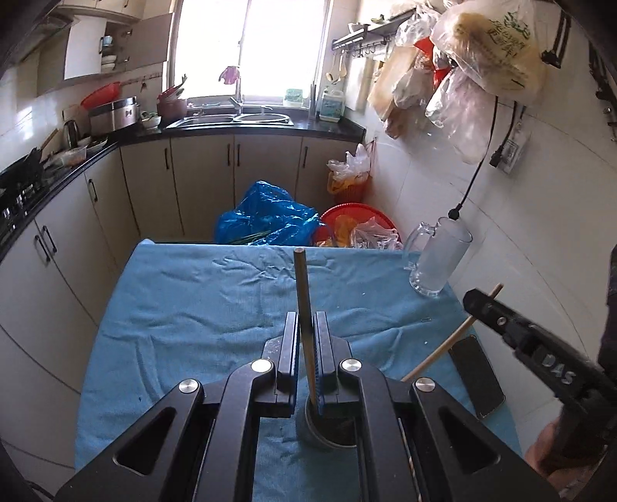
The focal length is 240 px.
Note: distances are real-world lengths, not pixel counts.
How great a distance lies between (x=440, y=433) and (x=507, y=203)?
60.3 cm

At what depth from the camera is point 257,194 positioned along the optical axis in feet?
2.664

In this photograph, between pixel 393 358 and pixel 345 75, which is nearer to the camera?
pixel 393 358

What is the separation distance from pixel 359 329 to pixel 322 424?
0.682 feet

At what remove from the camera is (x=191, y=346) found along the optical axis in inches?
11.71

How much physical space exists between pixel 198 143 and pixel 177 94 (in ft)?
1.701

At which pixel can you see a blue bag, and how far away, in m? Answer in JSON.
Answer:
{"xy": [266, 220], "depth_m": 0.767}

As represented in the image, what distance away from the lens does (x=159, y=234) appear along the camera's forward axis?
140.3 cm

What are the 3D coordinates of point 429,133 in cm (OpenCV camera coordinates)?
(42.8, -43.2, 66.5)

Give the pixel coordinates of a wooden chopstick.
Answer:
(301, 278)

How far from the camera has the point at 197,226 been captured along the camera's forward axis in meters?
1.412

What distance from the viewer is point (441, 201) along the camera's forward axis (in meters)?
0.656

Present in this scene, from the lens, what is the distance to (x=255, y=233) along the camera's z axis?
75.3 centimetres

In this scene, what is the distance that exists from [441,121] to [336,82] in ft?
3.841

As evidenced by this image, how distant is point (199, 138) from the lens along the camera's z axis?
1.054 meters

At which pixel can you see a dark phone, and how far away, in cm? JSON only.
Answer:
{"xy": [476, 374], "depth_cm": 30.3}

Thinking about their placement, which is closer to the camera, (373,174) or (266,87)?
(373,174)

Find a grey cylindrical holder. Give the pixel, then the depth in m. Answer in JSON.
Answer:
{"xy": [328, 434], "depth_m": 0.167}

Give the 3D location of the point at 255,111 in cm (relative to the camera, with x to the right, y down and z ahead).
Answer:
(-35.8, -102.0, 140.2)

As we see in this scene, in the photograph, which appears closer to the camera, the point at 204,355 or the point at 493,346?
the point at 204,355

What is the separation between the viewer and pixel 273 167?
4.098 ft

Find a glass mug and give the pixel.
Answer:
(435, 263)
